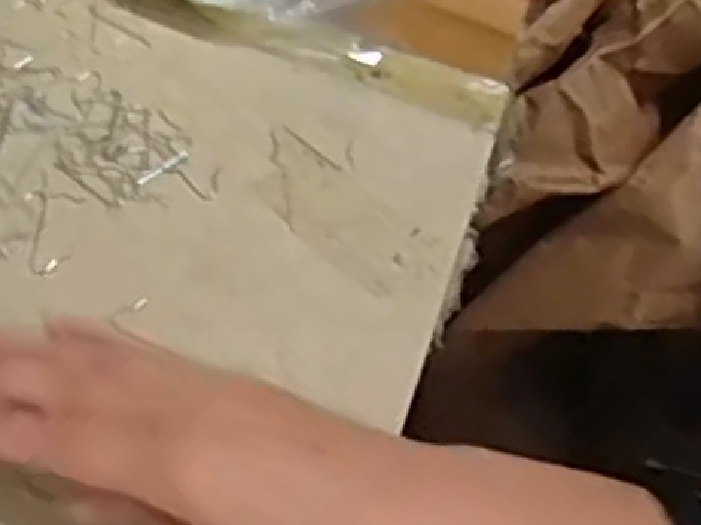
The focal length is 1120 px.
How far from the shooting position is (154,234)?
427mm

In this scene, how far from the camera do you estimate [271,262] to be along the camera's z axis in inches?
16.89

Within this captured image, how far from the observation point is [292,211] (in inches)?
17.46

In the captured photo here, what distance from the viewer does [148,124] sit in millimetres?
450

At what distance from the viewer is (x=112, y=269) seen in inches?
16.29

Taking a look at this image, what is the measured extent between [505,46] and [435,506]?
0.249m

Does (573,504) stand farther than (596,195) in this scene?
No

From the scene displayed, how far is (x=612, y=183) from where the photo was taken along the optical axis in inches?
22.49

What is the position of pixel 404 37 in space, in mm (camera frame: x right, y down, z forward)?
(24, -101, 502)

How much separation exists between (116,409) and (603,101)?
32.1 centimetres

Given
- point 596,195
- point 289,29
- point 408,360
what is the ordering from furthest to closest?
point 596,195
point 289,29
point 408,360

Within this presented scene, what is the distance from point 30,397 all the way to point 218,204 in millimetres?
123

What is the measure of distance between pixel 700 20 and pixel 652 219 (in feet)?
0.342

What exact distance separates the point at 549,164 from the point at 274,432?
27.7cm

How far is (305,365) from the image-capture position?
0.411 metres

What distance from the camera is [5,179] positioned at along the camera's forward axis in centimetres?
42.5

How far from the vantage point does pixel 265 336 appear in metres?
0.412

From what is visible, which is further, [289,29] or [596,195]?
[596,195]

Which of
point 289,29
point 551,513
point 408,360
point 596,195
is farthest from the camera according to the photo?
point 596,195

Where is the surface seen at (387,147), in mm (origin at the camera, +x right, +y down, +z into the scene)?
(15, -48, 468)

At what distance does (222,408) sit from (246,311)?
0.072 metres

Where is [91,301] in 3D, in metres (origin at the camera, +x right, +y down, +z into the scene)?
(-0.095, 0.014, 0.405)

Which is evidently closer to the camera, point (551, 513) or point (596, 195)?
point (551, 513)
